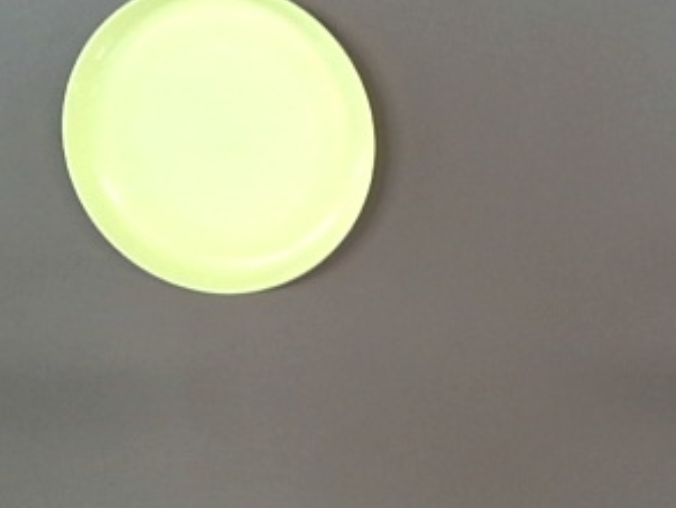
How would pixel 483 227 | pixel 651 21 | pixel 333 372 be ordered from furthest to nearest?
pixel 333 372 → pixel 483 227 → pixel 651 21

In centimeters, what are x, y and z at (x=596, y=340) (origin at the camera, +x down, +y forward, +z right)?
(5.6, 56.3, 16.7)

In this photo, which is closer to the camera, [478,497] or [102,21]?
[102,21]

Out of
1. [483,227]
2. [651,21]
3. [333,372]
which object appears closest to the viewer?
[651,21]

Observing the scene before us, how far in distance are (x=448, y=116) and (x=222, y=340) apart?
0.21m

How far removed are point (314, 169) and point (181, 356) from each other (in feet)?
0.51

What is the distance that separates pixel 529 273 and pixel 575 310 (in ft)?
0.13

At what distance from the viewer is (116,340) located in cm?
60.3

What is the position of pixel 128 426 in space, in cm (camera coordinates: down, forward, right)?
(11.6, 61.7, -14.0)

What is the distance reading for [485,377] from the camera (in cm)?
57.8

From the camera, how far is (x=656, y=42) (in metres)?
0.52

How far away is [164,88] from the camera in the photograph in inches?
21.87

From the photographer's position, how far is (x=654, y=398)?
56.8 centimetres

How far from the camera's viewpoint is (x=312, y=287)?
578 mm

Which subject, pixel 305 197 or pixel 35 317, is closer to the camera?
pixel 305 197

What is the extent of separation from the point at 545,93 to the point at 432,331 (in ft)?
0.54

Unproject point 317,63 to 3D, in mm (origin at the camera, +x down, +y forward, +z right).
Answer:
(-112, 539, -11)

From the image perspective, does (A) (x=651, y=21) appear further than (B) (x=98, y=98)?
No

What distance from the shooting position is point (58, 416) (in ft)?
2.04

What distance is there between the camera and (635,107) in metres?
0.53

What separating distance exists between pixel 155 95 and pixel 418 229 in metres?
0.18

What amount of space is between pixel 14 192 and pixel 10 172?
13 millimetres

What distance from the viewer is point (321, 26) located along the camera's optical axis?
1.763ft
